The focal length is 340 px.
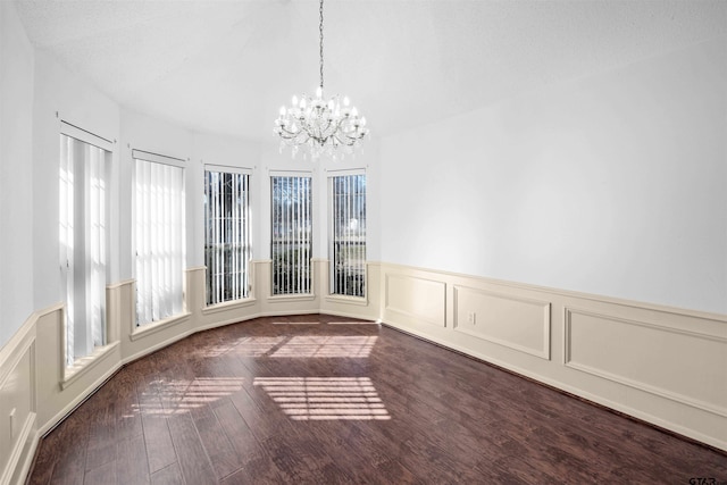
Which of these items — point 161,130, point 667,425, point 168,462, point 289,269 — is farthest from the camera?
point 289,269

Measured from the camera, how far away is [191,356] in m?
3.92

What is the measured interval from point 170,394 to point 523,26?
4.32 meters

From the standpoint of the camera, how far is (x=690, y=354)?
2.49 metres

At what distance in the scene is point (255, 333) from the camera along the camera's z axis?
15.6ft

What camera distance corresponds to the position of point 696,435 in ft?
7.95

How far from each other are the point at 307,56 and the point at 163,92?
1581mm

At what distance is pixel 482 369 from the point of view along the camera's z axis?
11.9 feet

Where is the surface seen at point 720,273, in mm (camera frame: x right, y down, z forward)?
(2510, 215, 2365)

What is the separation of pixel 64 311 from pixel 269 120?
125 inches

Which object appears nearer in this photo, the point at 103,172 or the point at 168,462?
the point at 168,462

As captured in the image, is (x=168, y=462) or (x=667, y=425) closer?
(x=168, y=462)

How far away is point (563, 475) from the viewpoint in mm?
2051

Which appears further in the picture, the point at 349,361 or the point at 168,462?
the point at 349,361

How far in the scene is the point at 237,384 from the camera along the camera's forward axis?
3.22 m

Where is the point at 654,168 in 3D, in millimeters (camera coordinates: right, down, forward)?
(2279, -577, 2633)

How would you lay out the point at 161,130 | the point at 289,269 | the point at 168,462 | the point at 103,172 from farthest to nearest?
the point at 289,269
the point at 161,130
the point at 103,172
the point at 168,462

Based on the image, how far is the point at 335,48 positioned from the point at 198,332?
408 centimetres

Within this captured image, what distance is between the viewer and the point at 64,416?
266 centimetres

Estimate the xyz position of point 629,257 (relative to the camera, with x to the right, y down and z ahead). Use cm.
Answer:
(220, 12, 278)

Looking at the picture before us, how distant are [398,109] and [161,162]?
3009 mm

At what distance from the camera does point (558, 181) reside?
3.22 meters

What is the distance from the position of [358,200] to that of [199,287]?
2694 mm
